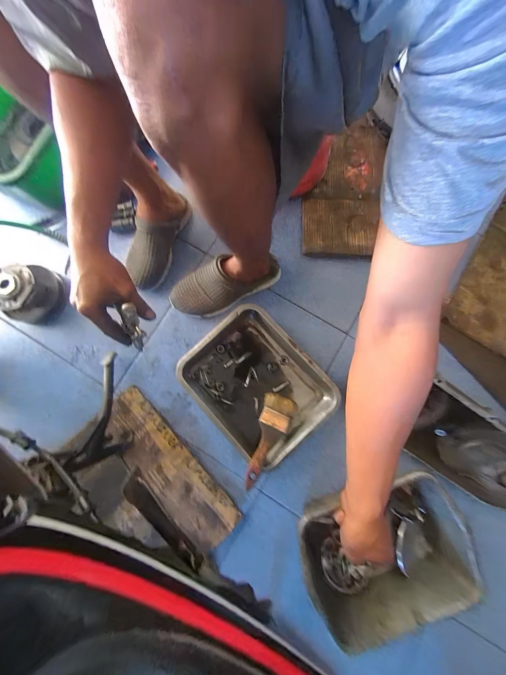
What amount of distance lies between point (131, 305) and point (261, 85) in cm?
27.0

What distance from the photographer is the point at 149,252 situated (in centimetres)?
53.4

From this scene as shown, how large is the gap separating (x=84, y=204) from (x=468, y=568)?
820mm

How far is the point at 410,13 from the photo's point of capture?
11.9 cm

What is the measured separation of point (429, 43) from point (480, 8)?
0.87 inches

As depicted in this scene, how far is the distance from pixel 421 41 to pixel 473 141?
0.06 m

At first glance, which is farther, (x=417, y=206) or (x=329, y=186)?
(x=329, y=186)

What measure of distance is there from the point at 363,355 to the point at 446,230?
0.15 metres

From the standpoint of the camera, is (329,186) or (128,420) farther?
(329,186)

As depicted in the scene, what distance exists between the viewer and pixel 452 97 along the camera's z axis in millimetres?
125

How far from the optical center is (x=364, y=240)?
1.903ft

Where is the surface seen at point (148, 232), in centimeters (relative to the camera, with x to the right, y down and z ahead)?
(-23.4, -23.6, 52.3)

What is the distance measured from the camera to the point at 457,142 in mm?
134

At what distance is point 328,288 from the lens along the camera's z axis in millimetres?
582

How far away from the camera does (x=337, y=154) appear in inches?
24.88

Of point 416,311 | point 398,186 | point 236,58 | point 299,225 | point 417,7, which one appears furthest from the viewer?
point 299,225

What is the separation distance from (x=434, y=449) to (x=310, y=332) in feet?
1.17

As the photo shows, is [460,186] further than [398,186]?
No

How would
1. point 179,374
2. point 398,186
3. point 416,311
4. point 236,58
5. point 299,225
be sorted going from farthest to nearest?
1. point 299,225
2. point 179,374
3. point 416,311
4. point 398,186
5. point 236,58

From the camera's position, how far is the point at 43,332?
1.842ft

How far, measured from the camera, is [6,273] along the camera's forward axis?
0.51 metres

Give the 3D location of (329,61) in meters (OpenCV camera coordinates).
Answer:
(0.064, -0.231, 0.196)

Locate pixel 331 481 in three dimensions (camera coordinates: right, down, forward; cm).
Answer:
(16.6, 30.4, 49.3)
